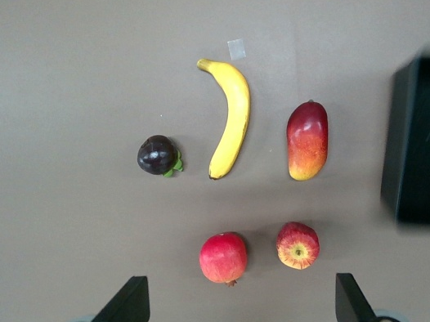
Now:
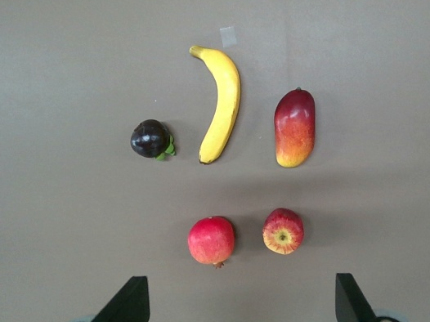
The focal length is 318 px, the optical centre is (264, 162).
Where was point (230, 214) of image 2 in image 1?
[241, 229]
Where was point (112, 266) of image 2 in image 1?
[117, 288]
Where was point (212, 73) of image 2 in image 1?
[222, 86]
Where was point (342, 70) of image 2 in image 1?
[352, 81]
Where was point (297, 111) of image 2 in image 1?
[310, 124]
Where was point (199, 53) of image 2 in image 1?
[208, 66]
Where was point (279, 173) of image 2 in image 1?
[292, 186]
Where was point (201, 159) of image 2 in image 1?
[211, 175]
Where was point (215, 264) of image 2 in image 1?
[228, 282]
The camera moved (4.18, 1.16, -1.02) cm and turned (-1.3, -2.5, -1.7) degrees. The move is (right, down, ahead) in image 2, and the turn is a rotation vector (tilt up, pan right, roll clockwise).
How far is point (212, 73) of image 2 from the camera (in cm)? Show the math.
In image 1: (222, 86)
Lens distortion: small
With the camera's turn undone = (222, 86) rotated by (1.3, 2.5, 1.7) degrees = (238, 78)
Parallax in x = 238 - 212 = 26 px
Pixels from centre = 238 - 264 = -26 px
Depth = (focal length * move right - pixels from centre * move ahead) / parallax = (318 * 4.18 - (-26) * (-1.02)) / 26 = (1329.24 - 26.52) / 26 = 1302.72 / 26 = 50.1 cm
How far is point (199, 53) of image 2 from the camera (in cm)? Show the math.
In image 1: (208, 66)
Lens distortion: small
With the camera's turn undone = (208, 66) rotated by (1.3, 2.5, 1.7) degrees = (225, 57)
Parallax in x = 225 - 199 = 26 px
Pixels from centre = 225 - 264 = -39 px
Depth = (focal length * move right - pixels from centre * move ahead) / parallax = (318 * 4.18 - (-39) * (-1.02)) / 26 = (1329.24 - 39.78) / 26 = 1289.46 / 26 = 49.6 cm
